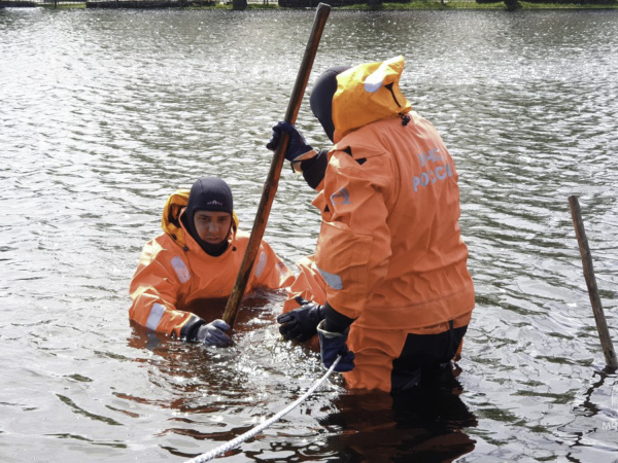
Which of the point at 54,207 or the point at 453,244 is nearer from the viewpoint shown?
the point at 453,244

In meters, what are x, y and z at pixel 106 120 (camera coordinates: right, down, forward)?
(-4.69, -2.57, 18.50)

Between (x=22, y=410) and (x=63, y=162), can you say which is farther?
(x=63, y=162)

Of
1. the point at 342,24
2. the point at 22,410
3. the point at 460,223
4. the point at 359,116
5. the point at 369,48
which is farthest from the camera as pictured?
the point at 342,24

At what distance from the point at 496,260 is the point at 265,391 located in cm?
423

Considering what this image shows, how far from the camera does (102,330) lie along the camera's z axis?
760 cm

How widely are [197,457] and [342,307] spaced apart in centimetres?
131

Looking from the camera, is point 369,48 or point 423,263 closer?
point 423,263

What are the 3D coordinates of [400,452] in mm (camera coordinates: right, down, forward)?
(615, 1492, 5448)

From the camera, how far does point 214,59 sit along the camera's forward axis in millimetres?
31289

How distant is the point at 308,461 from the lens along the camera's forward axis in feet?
17.6

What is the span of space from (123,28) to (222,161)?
33135mm

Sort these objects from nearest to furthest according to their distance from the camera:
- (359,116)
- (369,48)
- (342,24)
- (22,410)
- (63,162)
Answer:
(359,116) < (22,410) < (63,162) < (369,48) < (342,24)

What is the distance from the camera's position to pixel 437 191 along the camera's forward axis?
17.1 ft

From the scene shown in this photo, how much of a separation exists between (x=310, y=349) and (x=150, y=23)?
45506 millimetres

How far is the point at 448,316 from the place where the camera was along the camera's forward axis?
5.36m

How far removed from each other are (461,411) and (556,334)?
193cm

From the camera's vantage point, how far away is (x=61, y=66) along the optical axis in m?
28.6

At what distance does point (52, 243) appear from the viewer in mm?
10235

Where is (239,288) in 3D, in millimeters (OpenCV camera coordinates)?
(-611, 502, 7043)

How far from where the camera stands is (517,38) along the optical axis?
3843 cm

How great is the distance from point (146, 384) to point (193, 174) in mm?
7526

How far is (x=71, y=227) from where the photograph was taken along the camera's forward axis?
10863 mm
